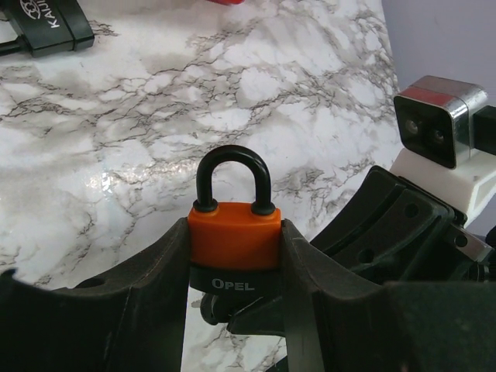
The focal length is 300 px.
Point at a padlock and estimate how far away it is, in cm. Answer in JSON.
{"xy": [235, 235], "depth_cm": 13.1}
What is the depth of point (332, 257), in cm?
17.1
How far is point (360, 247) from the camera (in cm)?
16.4
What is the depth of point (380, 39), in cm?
59.6
